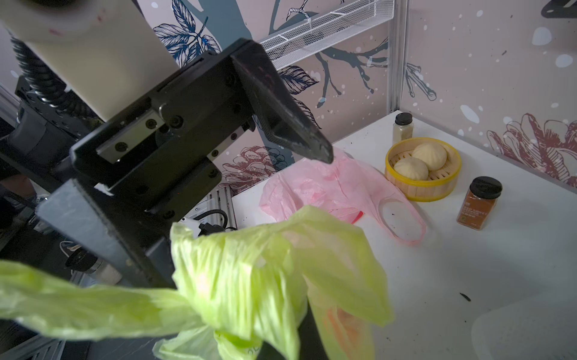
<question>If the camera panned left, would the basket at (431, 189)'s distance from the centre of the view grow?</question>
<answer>yes</answer>
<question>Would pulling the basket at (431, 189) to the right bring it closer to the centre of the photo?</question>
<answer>no</answer>
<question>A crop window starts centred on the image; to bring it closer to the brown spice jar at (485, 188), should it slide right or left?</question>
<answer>right</answer>
